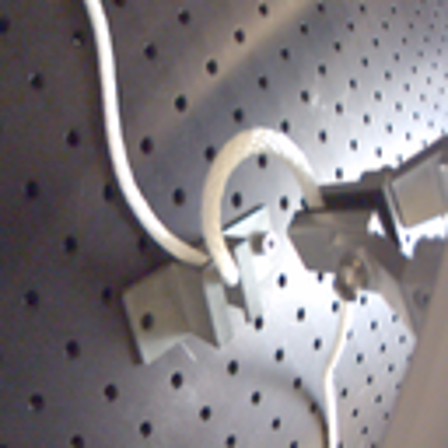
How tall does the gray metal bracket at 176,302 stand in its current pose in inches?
1.2 in
